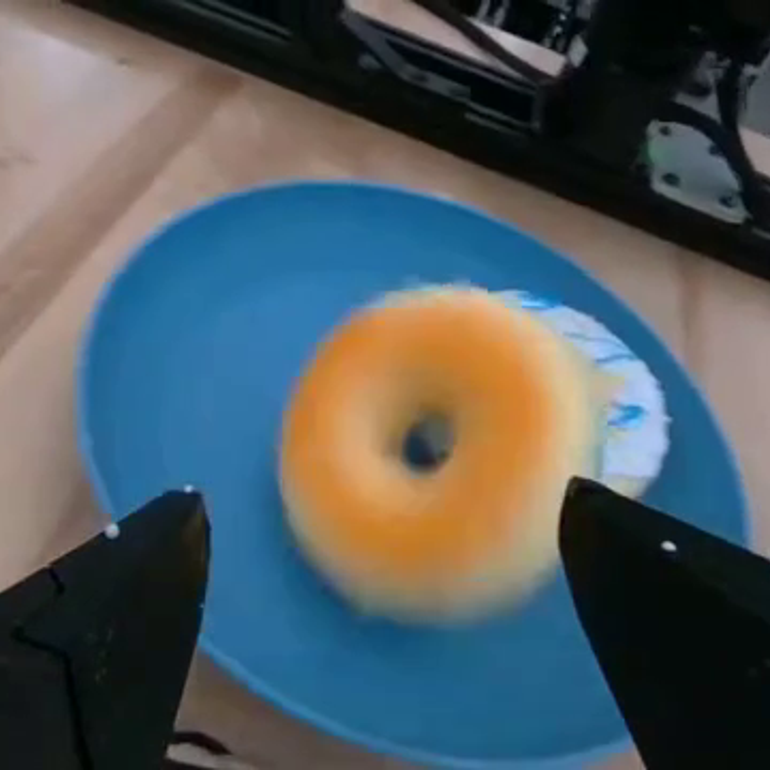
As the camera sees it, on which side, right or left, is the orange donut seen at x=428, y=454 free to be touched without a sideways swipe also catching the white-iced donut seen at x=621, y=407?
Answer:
left
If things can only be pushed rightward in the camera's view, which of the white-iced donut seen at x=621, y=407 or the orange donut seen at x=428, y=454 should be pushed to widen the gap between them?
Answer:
the white-iced donut
